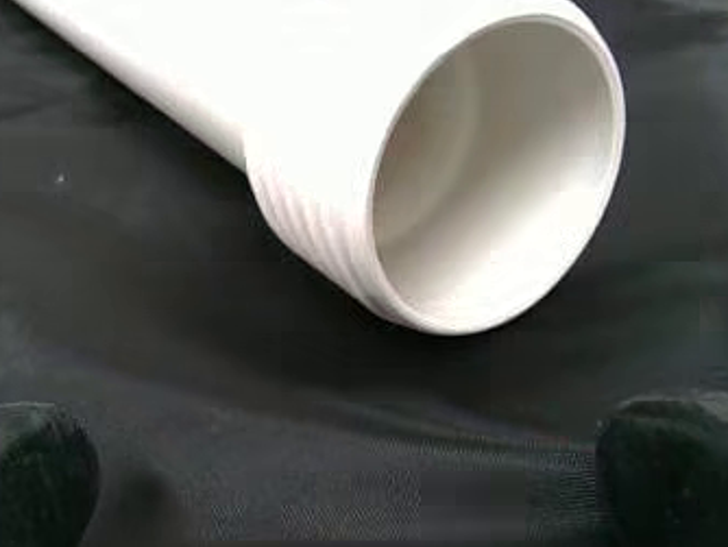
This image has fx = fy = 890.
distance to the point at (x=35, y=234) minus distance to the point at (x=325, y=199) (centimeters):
6.4
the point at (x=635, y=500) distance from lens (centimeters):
9.3
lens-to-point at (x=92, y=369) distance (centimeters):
13.6
